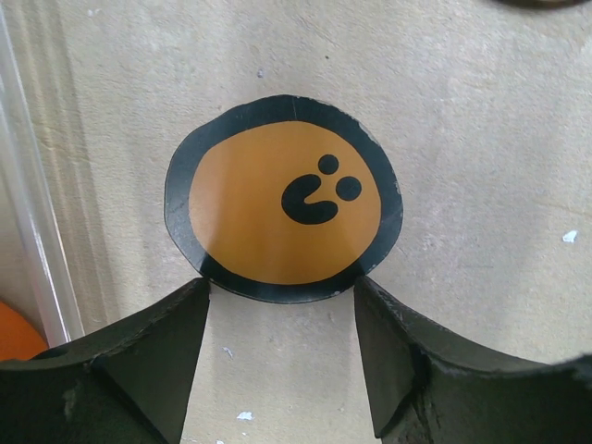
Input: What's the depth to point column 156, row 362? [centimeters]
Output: 9.3 cm
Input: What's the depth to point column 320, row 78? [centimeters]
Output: 12.9 cm
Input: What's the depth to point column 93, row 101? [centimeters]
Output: 13.0 cm
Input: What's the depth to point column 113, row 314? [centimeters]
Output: 15.5 cm
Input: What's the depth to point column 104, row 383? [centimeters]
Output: 6.8 cm
